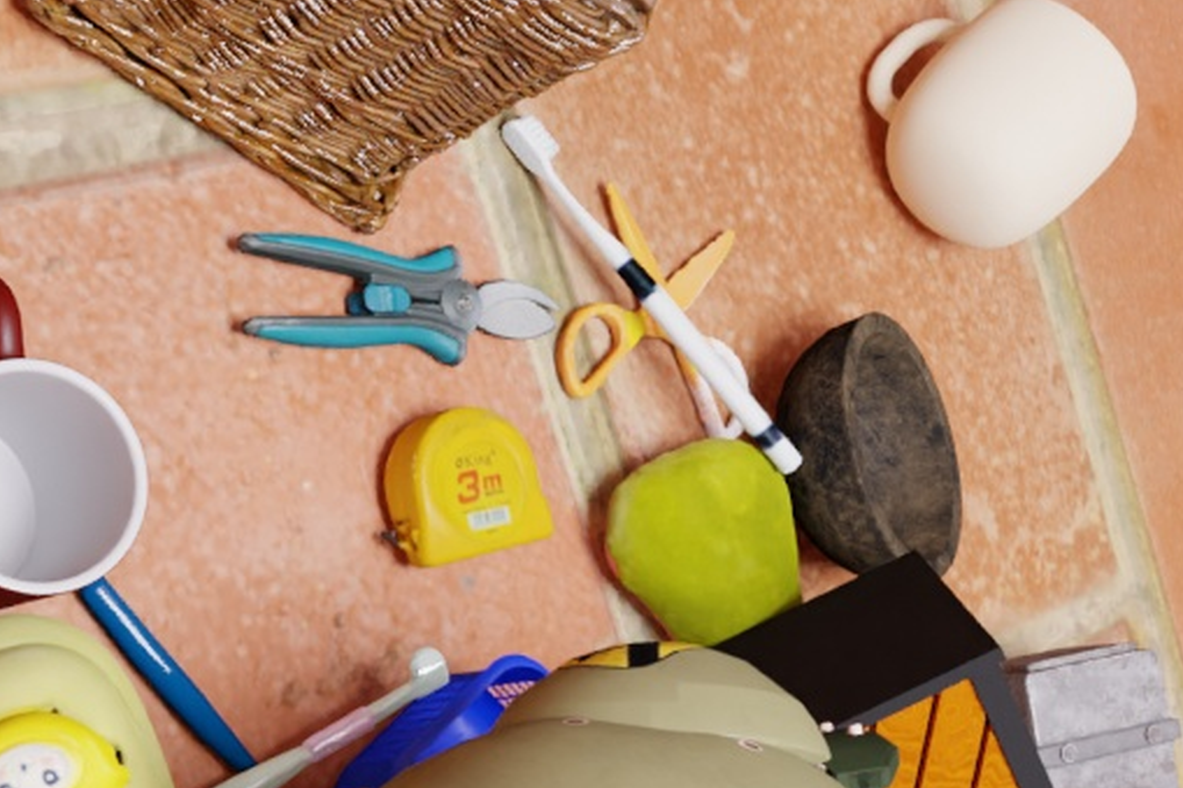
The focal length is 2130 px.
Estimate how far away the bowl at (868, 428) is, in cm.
95.2
